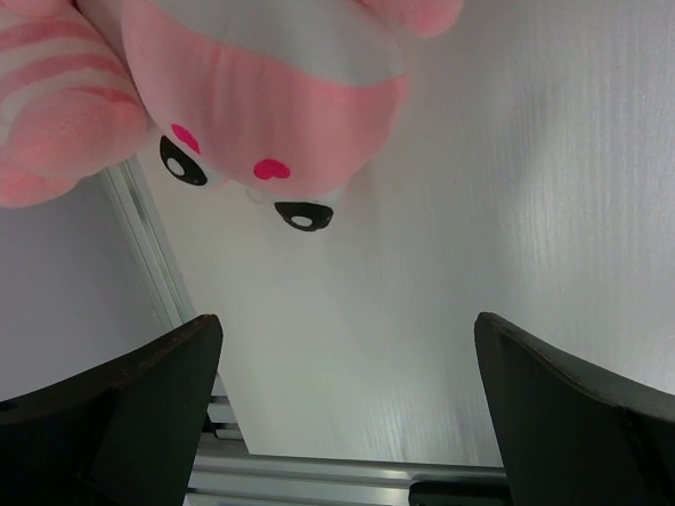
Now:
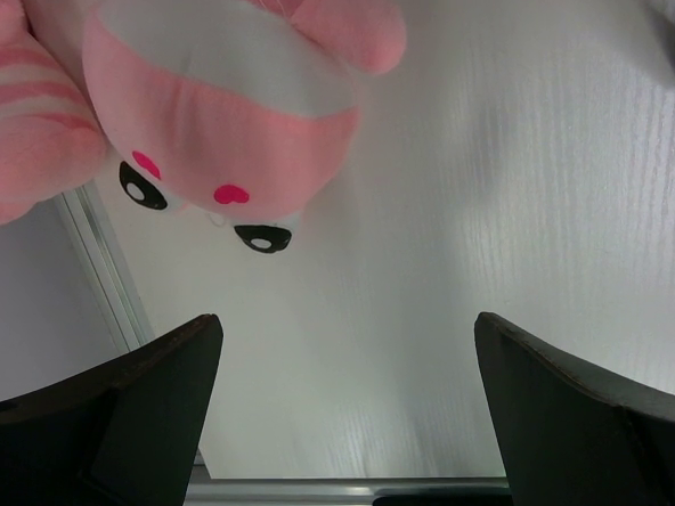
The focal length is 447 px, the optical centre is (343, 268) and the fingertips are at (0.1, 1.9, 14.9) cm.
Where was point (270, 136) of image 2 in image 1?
[311, 106]
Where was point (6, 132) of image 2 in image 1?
[49, 106]
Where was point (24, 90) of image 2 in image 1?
[67, 63]
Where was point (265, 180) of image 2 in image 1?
[305, 154]
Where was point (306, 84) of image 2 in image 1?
[350, 49]
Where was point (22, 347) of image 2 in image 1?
[72, 321]
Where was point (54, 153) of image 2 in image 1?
[95, 127]
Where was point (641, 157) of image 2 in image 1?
out of view
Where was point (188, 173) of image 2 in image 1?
[227, 147]
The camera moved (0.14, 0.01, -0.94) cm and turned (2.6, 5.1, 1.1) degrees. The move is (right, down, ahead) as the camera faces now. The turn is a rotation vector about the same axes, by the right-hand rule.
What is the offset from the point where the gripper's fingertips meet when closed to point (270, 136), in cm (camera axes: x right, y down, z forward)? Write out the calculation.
Same point in image 1: (311, 106)
Lens distortion: small
With the camera's turn undone = (311, 106) rotated by (-2.6, -5.1, -1.1) degrees = (269, 128)
Shift in y = 128 − 136 = -8 px, too small to triangulate
Estimated depth ≈ 16.4 cm
Right of the camera = (x − centre x) × depth ÷ focal length = (270 − 343) × 16.4 ÷ 447 = -2.7 cm
Down from the camera = (y − centre y) × depth ÷ focal length = (136 − 268) × 16.4 ÷ 447 = -4.8 cm
Offset = (right, down, depth) − fingertips = (-2.7, -4.8, 16.4) − (0.1, 1.9, 14.9) = (-2.8, -6.7, 1.5) cm
Between the fingers? no
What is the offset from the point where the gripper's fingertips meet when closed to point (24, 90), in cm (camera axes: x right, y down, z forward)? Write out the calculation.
Same point in image 1: (67, 63)
Lens distortion: small
With the camera's turn undone = (67, 63) rotated by (-2.6, -5.1, -1.1) degrees = (11, 81)
Shift in x = 11 − 24 = -13 px
Pixels from centre = 11 − 343 = -332 px
Depth = (focal length × move right − pixels from centre × move ahead) ÷ shift = (447 × 0.14 − (-332) × (-0.94)) ÷ (-13) = (62.58 − 312.08) ÷ (-13) = -249.5 ÷ (-13) = 19.2 cm
Right of the camera ≈ -13.9 cm
Down from the camera ≈ -7.8 cm
Offset = (right, down, depth) − fingertips = (-13.9, -7.8, 19.2) − (0.1, 1.9, 14.9) = (-14.0, -9.7, 4.3) cm
Between the fingers? no
